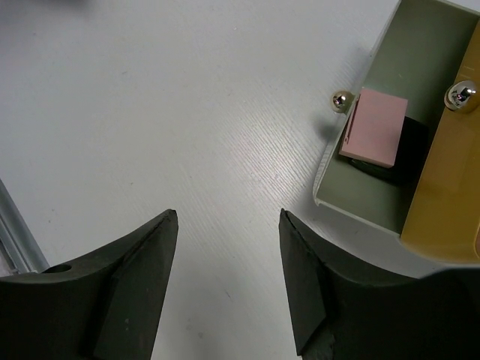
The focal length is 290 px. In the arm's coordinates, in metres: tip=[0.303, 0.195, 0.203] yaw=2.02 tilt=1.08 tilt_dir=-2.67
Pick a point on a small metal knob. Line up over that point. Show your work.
Small metal knob: at (462, 97)
Where the gripper would land: (243, 230)
Offset right in the picture ≈ 0.158 m
Offset up in the picture ≈ 0.086 m
Picture right, in the arm's axes = (cos(yaw), sin(yaw)) = (cos(2.02), sin(2.02)) = (-0.434, 0.901)
Picture up, in the arm's axes = (-sin(yaw), cos(yaw)) = (-0.901, -0.434)
Move = offset right × picture right + offset up × picture up = 0.158 × (-0.434, 0.901) + 0.086 × (-0.901, -0.434) = (-0.146, 0.105) m
Goal = tip + move = (0.303, 0.195) + (-0.146, 0.105) = (0.157, 0.300) m
Length of the move = √((-0.146)² + 0.105²) = 0.180 m
Lined up to begin with (within 0.02 m)? 0.180 ≥ 0.02, so no
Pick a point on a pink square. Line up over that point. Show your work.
Pink square: at (376, 121)
Where the gripper would land: (243, 230)
Offset right in the picture ≈ 0.134 m
Offset up in the picture ≈ 0.104 m
Picture right, in the arm's axes = (cos(yaw), sin(yaw)) = (cos(2.02), sin(2.02)) = (-0.434, 0.901)
Picture up, in the arm's axes = (-sin(yaw), cos(yaw)) = (-0.901, -0.434)
Move = offset right × picture right + offset up × picture up = 0.134 × (-0.434, 0.901) + 0.104 × (-0.901, -0.434) = (-0.152, 0.076) m
Goal = tip + move = (0.303, 0.195) + (-0.152, 0.076) = (0.151, 0.271) m
Length of the move = √((-0.152)² + 0.076²) = 0.170 m
Lined up to begin with (within 0.02 m)? 0.170 ≥ 0.02, so no
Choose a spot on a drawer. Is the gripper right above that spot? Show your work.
Drawer: at (418, 54)
Where the gripper would land: (243, 230)
Offset right in the picture ≈ 0.174 m
Offset up in the picture ≈ 0.167 m
Picture right, in the arm's axes = (cos(yaw), sin(yaw)) = (cos(2.02), sin(2.02)) = (-0.434, 0.901)
Picture up, in the arm's axes = (-sin(yaw), cos(yaw)) = (-0.901, -0.434)
Move = offset right × picture right + offset up × picture up = 0.174 × (-0.434, 0.901) + 0.167 × (-0.901, -0.434) = (-0.226, 0.084) m
Goal = tip + move = (0.303, 0.195) + (-0.226, 0.084) = (0.077, 0.279) m
Length of the move = √((-0.226)² + 0.084²) = 0.241 m
Lined up (within 0.02 m)? 0.241 ≥ 0.02, so no
